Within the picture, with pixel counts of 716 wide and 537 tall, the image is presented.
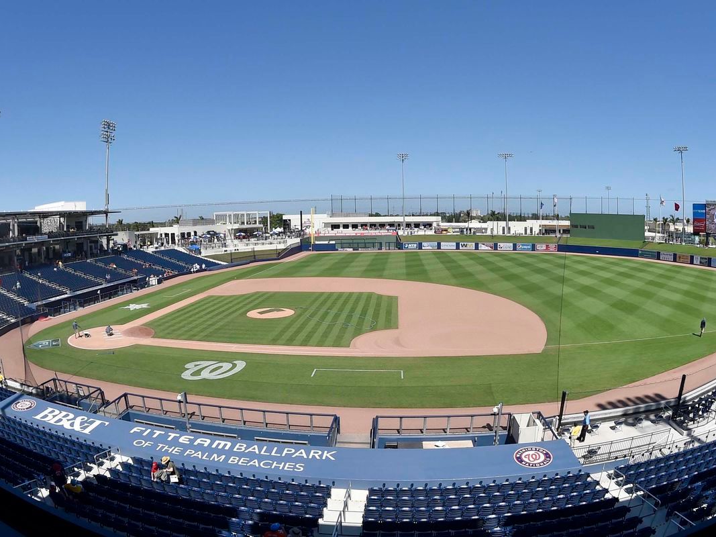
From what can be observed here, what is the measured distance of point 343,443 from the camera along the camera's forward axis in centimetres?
1539

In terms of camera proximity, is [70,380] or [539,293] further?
[539,293]

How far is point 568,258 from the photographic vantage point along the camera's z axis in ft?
195

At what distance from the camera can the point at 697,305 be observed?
1309 inches

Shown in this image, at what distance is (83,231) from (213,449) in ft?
157

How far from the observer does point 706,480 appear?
941cm

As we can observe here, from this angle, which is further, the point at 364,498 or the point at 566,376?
the point at 566,376

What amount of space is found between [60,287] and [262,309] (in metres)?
19.8

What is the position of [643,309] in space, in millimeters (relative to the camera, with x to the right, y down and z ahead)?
(20978, 3048, 32166)

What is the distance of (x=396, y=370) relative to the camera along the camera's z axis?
22653 millimetres

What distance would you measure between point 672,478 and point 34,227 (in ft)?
174

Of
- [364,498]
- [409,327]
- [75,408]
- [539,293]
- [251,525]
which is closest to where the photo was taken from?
[251,525]

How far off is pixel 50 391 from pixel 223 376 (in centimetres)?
692

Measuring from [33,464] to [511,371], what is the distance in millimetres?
18909

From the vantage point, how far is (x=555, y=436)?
41.0ft

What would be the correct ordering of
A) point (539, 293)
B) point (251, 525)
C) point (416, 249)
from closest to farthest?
point (251, 525)
point (539, 293)
point (416, 249)

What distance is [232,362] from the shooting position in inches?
945

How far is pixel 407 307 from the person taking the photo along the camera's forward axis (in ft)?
118

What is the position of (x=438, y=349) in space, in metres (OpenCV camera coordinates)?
(4.66, 4.68, 25.61)

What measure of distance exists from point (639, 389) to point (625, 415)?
3119mm

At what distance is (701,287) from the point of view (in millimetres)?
39444

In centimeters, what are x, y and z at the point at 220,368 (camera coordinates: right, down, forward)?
(-704, 515, 2305)
